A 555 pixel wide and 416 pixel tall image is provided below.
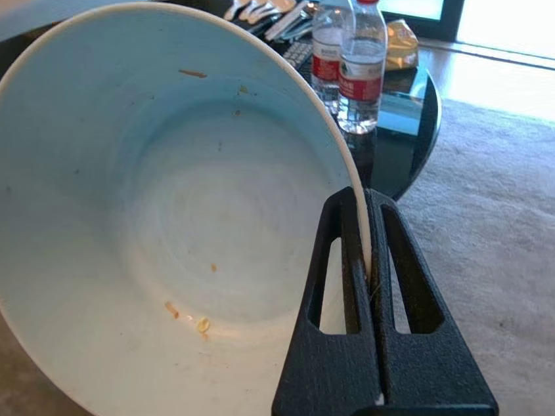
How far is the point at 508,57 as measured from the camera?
1.696m

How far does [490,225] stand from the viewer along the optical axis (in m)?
1.057

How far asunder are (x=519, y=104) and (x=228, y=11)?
1.077 meters

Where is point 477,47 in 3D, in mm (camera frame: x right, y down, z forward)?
(875, -703, 1775)

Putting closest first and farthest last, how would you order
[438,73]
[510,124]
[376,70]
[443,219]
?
[376,70] < [443,219] < [510,124] < [438,73]

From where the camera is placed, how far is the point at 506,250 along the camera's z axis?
990mm

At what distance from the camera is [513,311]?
0.871 m

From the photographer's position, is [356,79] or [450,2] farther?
[450,2]

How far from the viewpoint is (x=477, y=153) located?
1273 mm

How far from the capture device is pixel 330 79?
2.162ft

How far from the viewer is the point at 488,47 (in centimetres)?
176.5

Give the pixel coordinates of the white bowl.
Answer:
(154, 222)

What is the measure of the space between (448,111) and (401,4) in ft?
2.156

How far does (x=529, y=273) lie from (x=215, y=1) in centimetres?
102.4

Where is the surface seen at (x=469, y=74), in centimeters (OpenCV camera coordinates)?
(76.5, -53.4, 162.3)

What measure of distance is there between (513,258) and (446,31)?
119.7 centimetres

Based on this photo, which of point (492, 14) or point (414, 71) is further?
point (492, 14)

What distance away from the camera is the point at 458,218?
108.8 centimetres
